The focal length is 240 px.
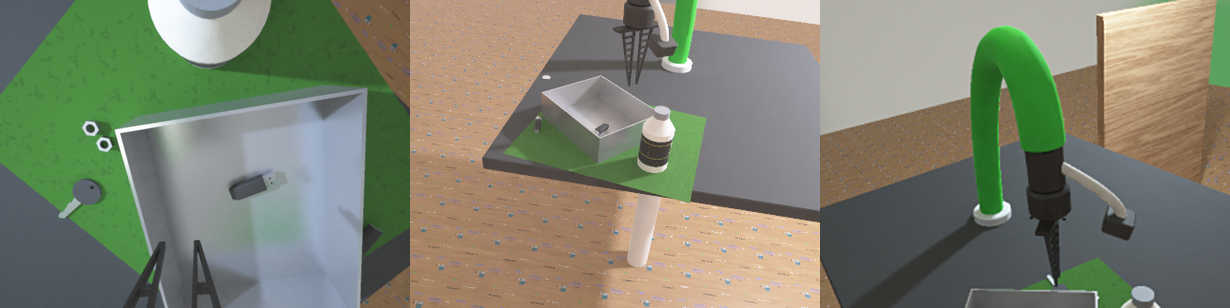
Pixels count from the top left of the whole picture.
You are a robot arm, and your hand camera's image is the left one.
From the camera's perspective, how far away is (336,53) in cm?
20.5

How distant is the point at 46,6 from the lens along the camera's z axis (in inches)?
7.73

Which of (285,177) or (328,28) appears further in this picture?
(285,177)

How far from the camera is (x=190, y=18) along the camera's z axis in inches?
4.04

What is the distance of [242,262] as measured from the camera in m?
0.267

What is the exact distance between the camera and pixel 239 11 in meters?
0.102

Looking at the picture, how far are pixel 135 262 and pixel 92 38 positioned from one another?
0.229 m

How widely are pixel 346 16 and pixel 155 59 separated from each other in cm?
116.1

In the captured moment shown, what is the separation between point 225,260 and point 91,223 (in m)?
0.150

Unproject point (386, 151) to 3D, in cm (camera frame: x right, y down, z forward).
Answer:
(17.3, -0.3, 23.1)

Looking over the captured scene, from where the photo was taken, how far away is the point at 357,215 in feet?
0.607

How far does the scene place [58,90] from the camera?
0.708 feet

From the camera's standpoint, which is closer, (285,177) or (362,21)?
(285,177)

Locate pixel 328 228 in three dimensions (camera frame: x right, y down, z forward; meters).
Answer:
(0.124, 0.075, 0.244)

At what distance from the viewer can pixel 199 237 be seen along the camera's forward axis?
258mm

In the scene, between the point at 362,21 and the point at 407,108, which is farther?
the point at 362,21
